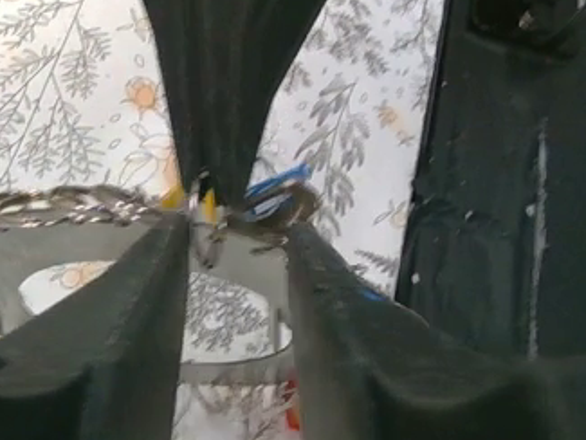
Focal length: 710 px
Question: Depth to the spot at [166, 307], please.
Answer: 111 mm

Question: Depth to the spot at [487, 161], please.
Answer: 400 mm

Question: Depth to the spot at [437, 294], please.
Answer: 359 mm

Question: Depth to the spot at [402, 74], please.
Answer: 413 mm

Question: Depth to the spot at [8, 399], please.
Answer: 43 mm

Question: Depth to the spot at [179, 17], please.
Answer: 136 mm

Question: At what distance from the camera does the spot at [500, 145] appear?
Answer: 406 mm

